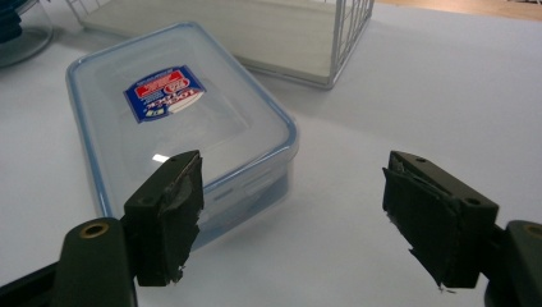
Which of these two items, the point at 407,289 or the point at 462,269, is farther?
the point at 407,289

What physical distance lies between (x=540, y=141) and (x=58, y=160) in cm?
43.8

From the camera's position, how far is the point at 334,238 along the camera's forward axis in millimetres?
202

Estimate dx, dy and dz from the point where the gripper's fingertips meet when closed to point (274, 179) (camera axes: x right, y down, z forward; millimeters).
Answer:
(-7, 10, 62)

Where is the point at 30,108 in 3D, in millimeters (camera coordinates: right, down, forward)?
(-276, -52, 316)

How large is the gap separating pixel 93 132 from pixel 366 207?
0.202 meters

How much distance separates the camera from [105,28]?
396 millimetres

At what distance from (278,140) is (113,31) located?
355mm

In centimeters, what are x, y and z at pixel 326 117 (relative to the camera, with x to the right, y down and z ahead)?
(5.5, -3.5, 27.3)

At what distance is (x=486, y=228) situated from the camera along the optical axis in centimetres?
6.6

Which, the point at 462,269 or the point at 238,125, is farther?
the point at 238,125

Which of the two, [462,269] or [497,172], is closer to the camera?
[462,269]

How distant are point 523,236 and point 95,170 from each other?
19.2cm

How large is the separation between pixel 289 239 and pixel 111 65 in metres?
0.203

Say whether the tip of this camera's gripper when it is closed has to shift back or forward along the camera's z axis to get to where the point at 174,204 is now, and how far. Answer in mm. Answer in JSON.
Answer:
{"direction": "back", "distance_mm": 37}

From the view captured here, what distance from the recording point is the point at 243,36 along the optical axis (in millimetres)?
344

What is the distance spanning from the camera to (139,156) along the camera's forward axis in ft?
0.553

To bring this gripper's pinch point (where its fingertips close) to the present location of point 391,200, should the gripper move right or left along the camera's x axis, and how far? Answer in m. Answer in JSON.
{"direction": "right", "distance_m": 0.032}

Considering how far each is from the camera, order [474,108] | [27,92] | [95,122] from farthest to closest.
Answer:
[27,92]
[474,108]
[95,122]

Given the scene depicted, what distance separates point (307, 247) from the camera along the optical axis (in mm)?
199

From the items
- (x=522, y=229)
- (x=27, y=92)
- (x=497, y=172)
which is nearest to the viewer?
(x=522, y=229)

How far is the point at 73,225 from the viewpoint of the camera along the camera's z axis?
223 millimetres

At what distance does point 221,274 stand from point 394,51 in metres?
0.299

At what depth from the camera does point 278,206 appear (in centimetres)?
22.1

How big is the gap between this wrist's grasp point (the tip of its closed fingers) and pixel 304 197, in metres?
0.116

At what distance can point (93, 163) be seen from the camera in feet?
0.554

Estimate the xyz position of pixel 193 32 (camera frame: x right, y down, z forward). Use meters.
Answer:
(-0.071, -0.111, 0.255)
